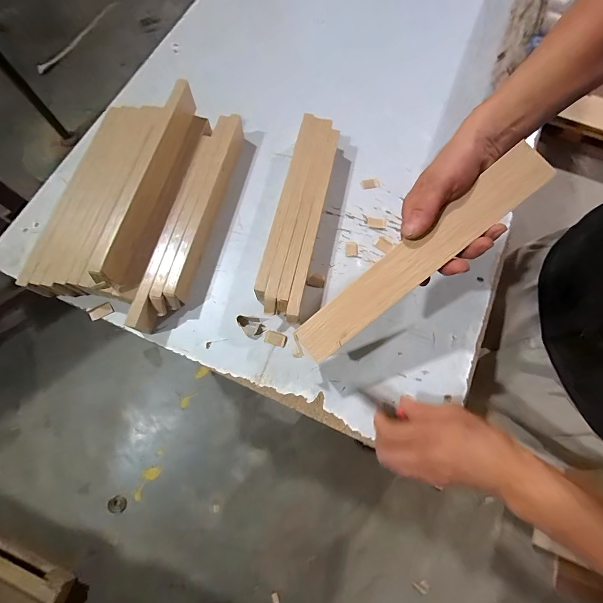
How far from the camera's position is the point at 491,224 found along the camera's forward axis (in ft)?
1.021

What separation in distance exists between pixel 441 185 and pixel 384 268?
0.094 meters

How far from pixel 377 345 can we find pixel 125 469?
1.182 metres

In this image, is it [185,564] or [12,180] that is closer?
[185,564]

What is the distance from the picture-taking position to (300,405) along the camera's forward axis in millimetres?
409

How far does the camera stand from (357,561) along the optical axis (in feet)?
3.463

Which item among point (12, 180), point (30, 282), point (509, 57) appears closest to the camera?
point (30, 282)

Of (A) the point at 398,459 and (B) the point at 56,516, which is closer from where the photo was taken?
(A) the point at 398,459

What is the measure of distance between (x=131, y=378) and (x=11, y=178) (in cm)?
112.6

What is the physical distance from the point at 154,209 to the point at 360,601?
4.293 ft

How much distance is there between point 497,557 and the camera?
3.495ft

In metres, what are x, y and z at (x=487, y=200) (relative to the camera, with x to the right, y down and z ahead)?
(0.184, -0.100, 0.312)

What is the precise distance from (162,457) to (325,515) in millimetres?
629

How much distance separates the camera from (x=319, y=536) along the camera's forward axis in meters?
1.077

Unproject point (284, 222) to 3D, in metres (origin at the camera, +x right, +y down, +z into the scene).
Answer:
(-0.022, -0.108, 0.430)

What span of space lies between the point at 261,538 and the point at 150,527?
38.4cm

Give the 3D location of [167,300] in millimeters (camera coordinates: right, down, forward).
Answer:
(-175, -1, 412)

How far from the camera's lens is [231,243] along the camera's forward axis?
1.562ft

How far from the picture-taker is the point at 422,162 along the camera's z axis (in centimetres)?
100.6

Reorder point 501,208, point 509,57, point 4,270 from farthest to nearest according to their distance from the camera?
point 509,57 → point 4,270 → point 501,208

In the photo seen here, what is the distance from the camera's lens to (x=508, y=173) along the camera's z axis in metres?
0.306

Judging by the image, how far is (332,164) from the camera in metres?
0.466

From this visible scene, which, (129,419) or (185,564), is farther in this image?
(129,419)
